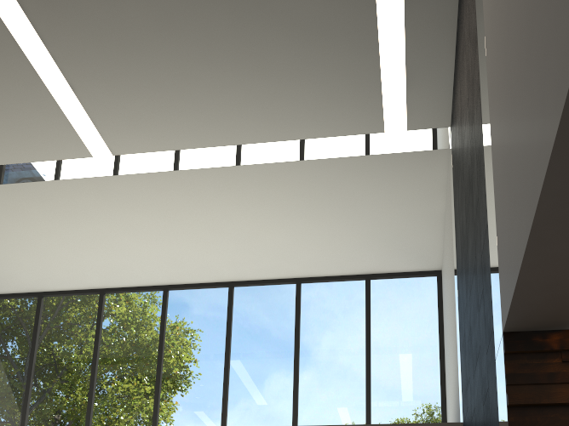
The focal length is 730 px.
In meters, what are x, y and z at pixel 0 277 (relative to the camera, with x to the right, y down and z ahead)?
(-3.64, 0.81, 9.62)

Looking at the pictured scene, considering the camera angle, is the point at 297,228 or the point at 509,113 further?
the point at 297,228

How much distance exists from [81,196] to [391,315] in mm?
3765

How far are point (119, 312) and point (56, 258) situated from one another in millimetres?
1041

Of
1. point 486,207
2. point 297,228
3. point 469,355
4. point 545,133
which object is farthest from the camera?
point 297,228

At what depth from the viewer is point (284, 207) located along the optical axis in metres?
8.09

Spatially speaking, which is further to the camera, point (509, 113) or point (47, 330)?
point (47, 330)

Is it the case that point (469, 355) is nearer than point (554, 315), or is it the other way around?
point (554, 315)

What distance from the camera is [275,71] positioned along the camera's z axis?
6.47 meters

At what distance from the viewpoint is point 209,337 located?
361 inches

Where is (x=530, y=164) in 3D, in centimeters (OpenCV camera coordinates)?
(77, -15, 244)

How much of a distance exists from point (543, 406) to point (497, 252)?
0.73 m

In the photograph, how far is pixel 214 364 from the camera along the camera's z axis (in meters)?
8.96

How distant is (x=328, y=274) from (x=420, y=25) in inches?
152

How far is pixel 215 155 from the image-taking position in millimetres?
7392

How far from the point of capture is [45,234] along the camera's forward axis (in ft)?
28.5

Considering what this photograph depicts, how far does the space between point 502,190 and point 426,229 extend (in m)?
5.26

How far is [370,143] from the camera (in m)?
7.17

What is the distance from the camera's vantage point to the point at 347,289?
919 centimetres

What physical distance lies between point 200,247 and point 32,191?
1.91 m

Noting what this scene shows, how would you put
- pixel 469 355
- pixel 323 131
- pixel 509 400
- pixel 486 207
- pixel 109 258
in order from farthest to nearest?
pixel 109 258 → pixel 323 131 → pixel 469 355 → pixel 486 207 → pixel 509 400

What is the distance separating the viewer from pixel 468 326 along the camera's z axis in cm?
489

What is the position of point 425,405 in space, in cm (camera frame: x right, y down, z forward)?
(163, 215, 822)
